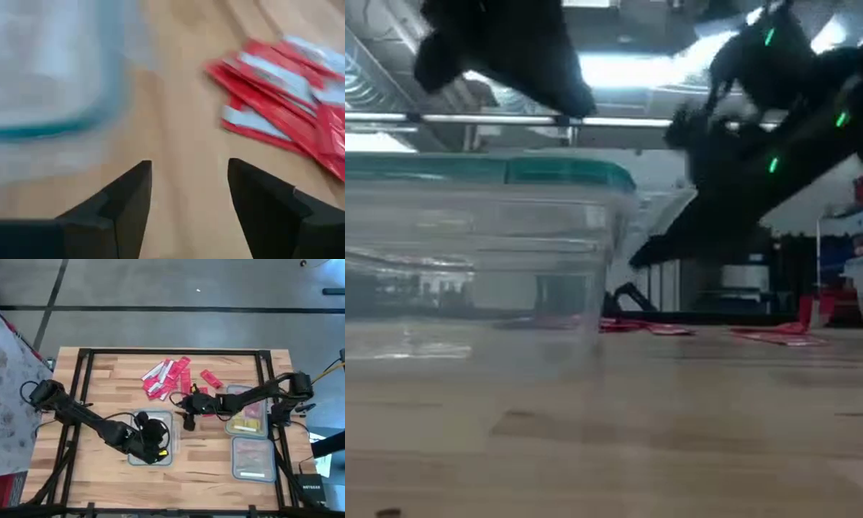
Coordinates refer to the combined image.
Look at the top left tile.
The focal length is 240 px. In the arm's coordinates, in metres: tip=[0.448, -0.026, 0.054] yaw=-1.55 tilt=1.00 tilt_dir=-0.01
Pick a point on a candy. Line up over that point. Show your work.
Candy: pixel (302, 95)
Spot straight below the gripper: (181, 214)
Error right in the picture ≈ 0.112 m
Error up in the picture ≈ 0.104 m
Picture right, in the arm's axes = (cos(yaw), sin(yaw)) = (cos(-1.55), sin(-1.55)) = (0.021, -1.000)
Picture up, in the arm's axes = (-sin(yaw), cos(yaw)) = (1.000, 0.021)
Move = error right × picture right + error up × picture up = 0.112 × (0.021, -1.000) + 0.104 × (1.000, 0.021) = (0.106, -0.110) m
Goal = tip + move = (0.448, -0.026) + (0.106, -0.110) = (0.554, -0.136) m
Distance to move = √(0.106² + (-0.110)²) = 0.153 m
Lined up already (within 0.02 m)? 0.153 ≥ 0.02, so no
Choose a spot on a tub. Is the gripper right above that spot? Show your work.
Tub: pixel (17, 66)
Spot straight below the gripper: (181, 214)
Error right in the picture ≈ -0.151 m
Error up in the picture ≈ 0.132 m
Picture right, in the arm's axes = (cos(yaw), sin(yaw)) = (cos(-1.55), sin(-1.55)) = (0.021, -1.000)
Picture up, in the arm's axes = (-sin(yaw), cos(yaw)) = (1.000, 0.021)
Move = error right × picture right + error up × picture up = -0.151 × (0.021, -1.000) + 0.132 × (1.000, 0.021) = (0.129, 0.154) m
Goal = tip + move = (0.448, -0.026) + (0.129, 0.154) = (0.577, 0.128) m
Distance to move = √(0.129² + 0.154²) = 0.201 m
Lined up (within 0.02 m)? 0.201 ≥ 0.02, so no
